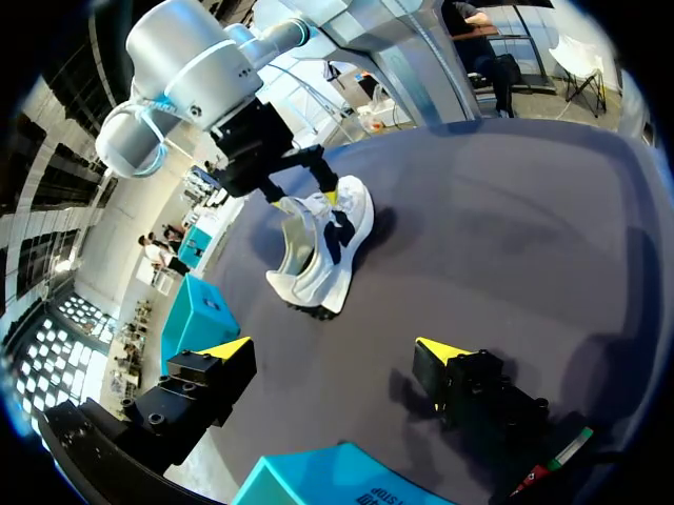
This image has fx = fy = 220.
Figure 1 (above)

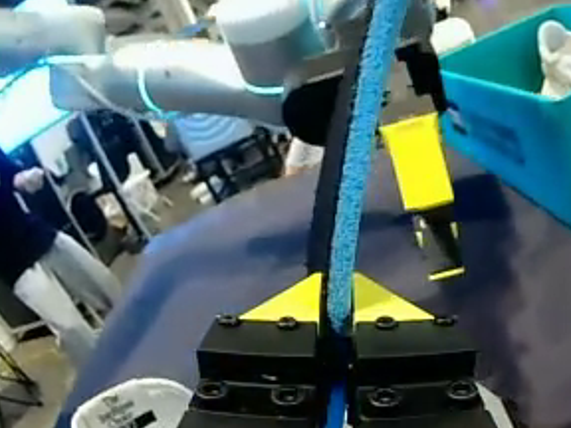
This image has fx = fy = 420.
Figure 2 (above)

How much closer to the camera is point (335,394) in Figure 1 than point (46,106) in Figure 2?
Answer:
1.60 m.
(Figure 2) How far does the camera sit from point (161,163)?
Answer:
4.82 m.
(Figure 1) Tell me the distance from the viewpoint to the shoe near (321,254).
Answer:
0.33 m.
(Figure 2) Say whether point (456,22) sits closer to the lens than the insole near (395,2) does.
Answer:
No.
